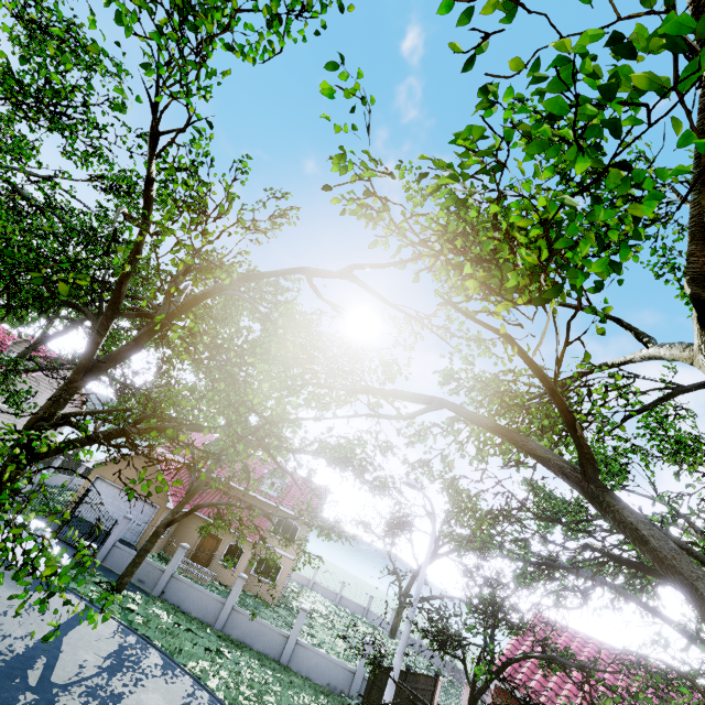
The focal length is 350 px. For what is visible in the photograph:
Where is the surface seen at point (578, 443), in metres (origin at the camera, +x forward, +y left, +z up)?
(4.04, -2.59, -1.04)

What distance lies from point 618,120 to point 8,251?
5096 millimetres

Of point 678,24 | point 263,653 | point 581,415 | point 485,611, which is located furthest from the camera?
point 263,653

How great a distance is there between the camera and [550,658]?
346 inches

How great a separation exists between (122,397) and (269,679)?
44.7 feet

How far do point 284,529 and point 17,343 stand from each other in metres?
26.6

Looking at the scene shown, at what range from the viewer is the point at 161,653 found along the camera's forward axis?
1339 cm

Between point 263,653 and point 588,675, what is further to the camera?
point 263,653

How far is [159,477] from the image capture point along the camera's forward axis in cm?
492

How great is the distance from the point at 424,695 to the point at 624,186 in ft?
74.0

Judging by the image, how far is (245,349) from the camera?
8.29 m

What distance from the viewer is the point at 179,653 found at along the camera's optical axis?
45.4ft

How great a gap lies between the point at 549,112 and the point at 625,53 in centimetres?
35

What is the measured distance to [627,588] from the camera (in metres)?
10.9

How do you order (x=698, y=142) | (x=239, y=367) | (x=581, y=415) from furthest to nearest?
(x=239, y=367), (x=581, y=415), (x=698, y=142)

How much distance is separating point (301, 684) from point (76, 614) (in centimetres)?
1008

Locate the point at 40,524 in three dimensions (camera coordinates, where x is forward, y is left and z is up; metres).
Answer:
(15.69, 13.90, -7.67)

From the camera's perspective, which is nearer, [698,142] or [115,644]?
[698,142]

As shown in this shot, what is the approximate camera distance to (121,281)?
7.98 meters

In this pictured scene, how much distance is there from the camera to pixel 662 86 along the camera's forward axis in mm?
1526

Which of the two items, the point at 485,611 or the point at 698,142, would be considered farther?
the point at 485,611

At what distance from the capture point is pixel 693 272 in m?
4.62

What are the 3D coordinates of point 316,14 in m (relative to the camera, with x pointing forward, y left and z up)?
(4.81, 0.49, 4.61)
